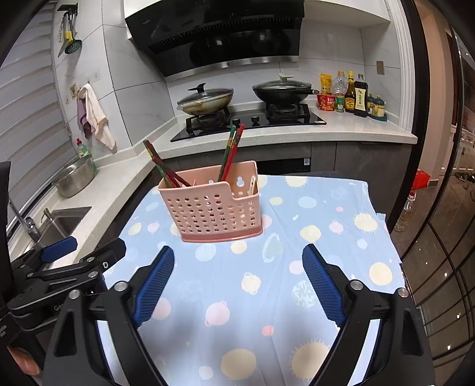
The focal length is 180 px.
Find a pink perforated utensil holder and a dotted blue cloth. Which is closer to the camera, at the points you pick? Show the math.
Pink perforated utensil holder: pixel (210, 210), depth ≈ 34.0 cm
Dotted blue cloth: pixel (238, 315), depth ≈ 25.4 cm
Compare the depths: 25.4 < 34.0
Answer: dotted blue cloth
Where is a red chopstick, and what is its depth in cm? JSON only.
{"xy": [238, 134], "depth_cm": 31.0}
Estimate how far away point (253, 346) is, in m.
0.209
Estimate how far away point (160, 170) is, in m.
0.344
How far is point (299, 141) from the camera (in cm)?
69.4
